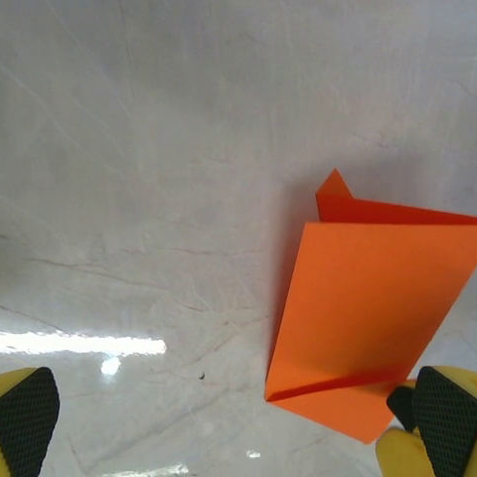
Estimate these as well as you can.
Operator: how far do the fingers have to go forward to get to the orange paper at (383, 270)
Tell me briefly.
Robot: The gripper's remaining advance to be level with the orange paper at (383, 270) is 7.6 cm.
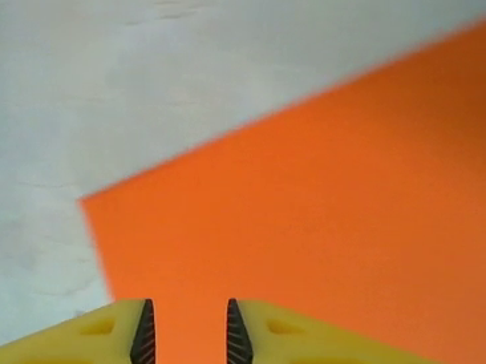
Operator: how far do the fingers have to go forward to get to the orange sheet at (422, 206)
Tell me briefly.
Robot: The gripper's remaining advance to be level with the orange sheet at (422, 206) is 3.9 cm.
